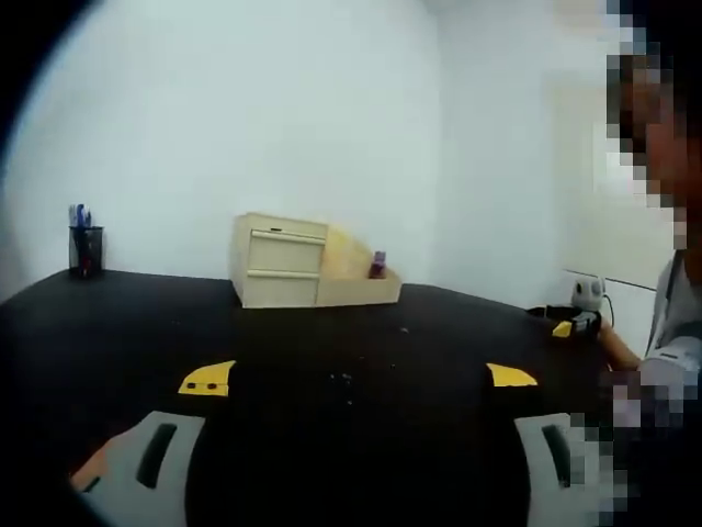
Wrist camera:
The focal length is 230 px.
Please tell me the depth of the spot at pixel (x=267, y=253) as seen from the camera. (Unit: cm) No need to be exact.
34

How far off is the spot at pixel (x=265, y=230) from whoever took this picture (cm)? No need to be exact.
33

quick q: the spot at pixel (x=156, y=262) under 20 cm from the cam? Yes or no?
no

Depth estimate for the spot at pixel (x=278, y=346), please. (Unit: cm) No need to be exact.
23

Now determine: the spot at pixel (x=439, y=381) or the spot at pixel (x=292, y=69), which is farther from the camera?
spot at pixel (x=292, y=69)

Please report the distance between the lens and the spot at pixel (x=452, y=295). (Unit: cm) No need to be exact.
71

